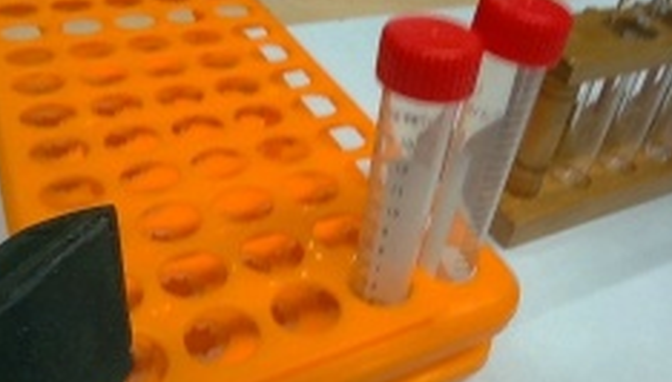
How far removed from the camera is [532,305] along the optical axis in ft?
0.765

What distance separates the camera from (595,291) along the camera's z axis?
24.1cm

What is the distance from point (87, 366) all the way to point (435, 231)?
0.344ft

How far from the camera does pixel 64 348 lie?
75 millimetres

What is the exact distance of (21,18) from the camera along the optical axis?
0.276m

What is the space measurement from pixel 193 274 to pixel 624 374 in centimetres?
15.1

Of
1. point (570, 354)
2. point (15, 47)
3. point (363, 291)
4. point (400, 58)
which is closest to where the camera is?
point (400, 58)

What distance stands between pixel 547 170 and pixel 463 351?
4.77 inches

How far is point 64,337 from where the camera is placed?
0.075 meters

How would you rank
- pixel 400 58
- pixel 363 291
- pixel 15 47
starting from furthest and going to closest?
pixel 15 47
pixel 363 291
pixel 400 58

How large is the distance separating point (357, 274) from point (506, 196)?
0.118 meters

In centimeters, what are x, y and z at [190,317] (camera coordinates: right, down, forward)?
(-3.6, 3.2, 15.7)

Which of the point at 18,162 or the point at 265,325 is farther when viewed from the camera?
the point at 18,162

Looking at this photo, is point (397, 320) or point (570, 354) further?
point (570, 354)

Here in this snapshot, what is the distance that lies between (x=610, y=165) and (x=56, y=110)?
0.769 ft

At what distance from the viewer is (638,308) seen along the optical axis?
0.773 feet

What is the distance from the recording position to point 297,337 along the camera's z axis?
154 mm

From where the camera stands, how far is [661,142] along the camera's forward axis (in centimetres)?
29.3

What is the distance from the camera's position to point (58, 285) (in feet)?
0.243

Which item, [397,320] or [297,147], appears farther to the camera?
[297,147]

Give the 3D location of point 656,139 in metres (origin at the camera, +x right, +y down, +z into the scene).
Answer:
(0.156, -0.025, 0.294)

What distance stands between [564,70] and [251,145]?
109 mm

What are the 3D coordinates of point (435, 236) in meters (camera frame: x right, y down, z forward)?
(0.027, 0.012, 0.167)
